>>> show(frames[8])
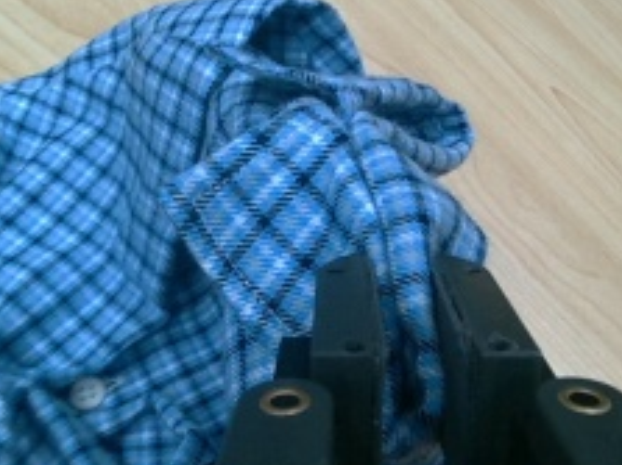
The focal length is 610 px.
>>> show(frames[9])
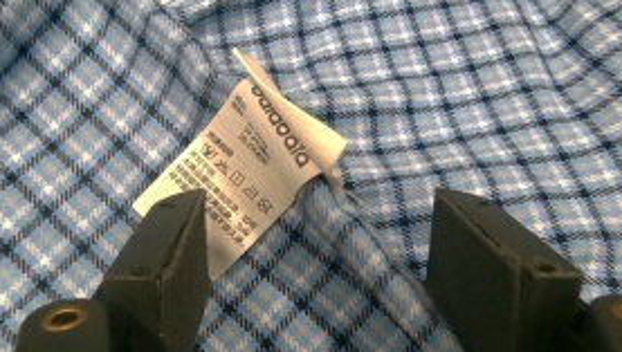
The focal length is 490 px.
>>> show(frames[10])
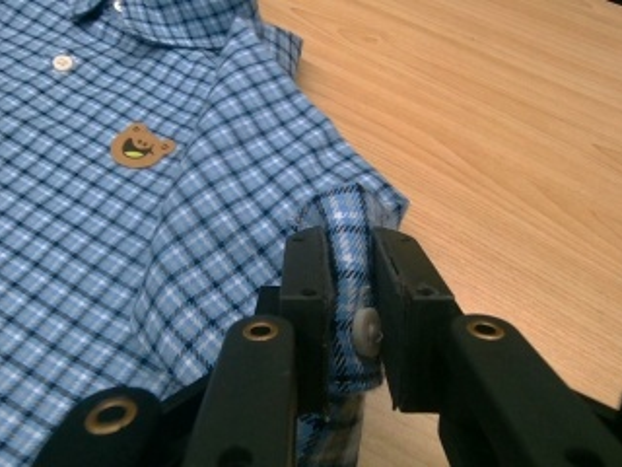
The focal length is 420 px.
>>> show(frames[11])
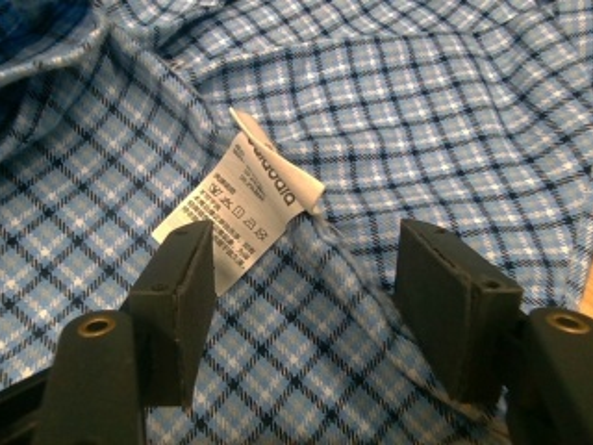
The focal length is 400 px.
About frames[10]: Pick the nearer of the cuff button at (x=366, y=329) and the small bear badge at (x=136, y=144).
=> The cuff button.
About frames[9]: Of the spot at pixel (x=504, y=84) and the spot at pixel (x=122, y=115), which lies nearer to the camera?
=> The spot at pixel (x=122, y=115).
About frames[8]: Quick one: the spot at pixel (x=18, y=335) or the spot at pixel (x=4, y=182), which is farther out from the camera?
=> The spot at pixel (x=4, y=182).
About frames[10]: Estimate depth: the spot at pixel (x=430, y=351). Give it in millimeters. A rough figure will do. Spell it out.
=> Seventy-five millimetres.
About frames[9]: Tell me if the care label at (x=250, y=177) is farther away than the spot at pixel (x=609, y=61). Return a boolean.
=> False
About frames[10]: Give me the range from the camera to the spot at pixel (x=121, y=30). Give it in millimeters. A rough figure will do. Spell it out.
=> Two hundred forty millimetres.
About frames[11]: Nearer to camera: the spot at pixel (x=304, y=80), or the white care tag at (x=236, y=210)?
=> The white care tag at (x=236, y=210).
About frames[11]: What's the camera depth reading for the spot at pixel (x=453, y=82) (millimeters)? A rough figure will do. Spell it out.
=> One hundred forty-four millimetres.
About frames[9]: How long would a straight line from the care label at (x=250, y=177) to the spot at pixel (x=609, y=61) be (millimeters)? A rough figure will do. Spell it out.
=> One hundred four millimetres.
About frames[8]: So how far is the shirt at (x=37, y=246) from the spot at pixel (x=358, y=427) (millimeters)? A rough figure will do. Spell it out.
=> One hundred fifty millimetres.
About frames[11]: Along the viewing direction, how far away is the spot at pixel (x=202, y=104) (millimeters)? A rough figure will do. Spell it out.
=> One hundred fourteen millimetres.
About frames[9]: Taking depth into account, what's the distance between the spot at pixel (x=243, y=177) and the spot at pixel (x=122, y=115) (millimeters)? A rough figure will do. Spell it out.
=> Thirty-three millimetres.
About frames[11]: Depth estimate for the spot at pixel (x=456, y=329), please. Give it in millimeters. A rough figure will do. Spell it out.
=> Seventy-two millimetres.
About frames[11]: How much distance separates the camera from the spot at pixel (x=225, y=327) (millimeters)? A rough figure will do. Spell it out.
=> Ninety-five millimetres.
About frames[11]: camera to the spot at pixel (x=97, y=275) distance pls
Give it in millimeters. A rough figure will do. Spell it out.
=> Ninety-six millimetres.
